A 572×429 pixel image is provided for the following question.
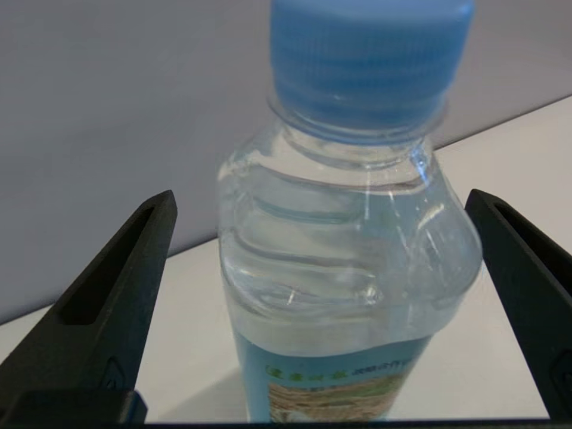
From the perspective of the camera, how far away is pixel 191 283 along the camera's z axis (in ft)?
0.754

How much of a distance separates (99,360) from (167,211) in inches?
2.05

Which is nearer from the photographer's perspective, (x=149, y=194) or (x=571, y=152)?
(x=149, y=194)

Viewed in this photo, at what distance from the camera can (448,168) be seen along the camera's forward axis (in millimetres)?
314

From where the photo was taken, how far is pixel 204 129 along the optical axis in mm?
202

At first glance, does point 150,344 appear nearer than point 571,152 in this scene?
Yes

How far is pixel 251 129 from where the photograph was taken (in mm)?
219

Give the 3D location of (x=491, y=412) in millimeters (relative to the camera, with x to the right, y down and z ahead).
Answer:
(97, 94, 176)

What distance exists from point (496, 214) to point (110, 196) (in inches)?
6.89

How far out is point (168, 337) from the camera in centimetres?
20.4

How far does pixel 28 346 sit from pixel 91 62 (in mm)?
126

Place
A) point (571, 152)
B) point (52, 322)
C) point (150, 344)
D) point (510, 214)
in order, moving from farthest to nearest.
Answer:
point (571, 152)
point (150, 344)
point (510, 214)
point (52, 322)

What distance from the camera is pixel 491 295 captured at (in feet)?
0.724

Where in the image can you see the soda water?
[347,238]

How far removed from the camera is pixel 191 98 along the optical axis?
0.188 m

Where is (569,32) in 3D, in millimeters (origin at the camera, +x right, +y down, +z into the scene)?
(244, -157, 323)

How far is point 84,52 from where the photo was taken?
153mm

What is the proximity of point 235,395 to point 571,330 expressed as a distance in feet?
0.491
